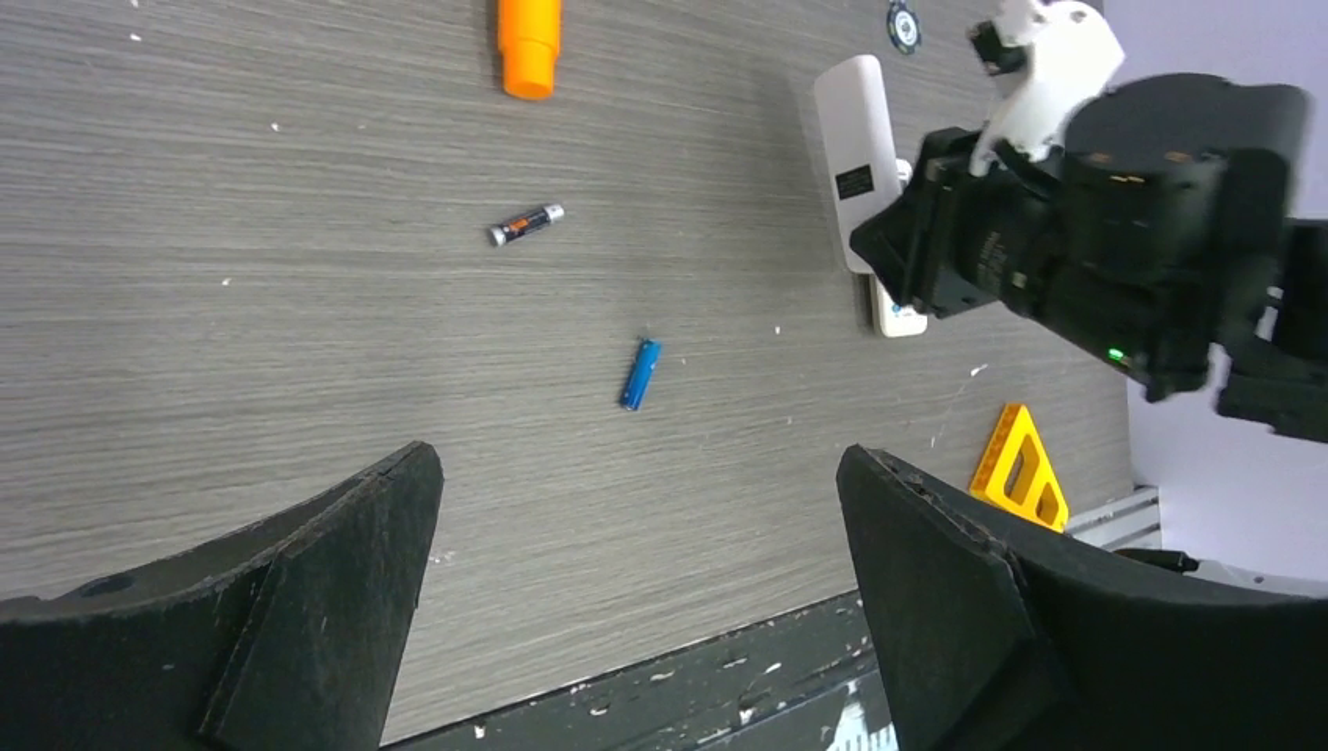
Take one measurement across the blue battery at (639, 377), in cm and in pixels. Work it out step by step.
True span ≈ 4.2 cm
Edges: (628, 409), (653, 342)
Span in pixels = √((653 - 628)² + (409 - 342)²) = 72 px
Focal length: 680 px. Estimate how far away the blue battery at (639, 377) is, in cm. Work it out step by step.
Depth = focal length · true span / span in pixels = 680 · 4.2 / 72 = 39.7 cm
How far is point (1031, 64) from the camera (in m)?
0.294
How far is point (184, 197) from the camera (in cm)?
27.9
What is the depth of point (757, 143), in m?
0.454
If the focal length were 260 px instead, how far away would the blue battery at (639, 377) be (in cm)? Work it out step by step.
Depth = focal length · true span / span in pixels = 260 · 4.2 / 72 = 15.2 cm
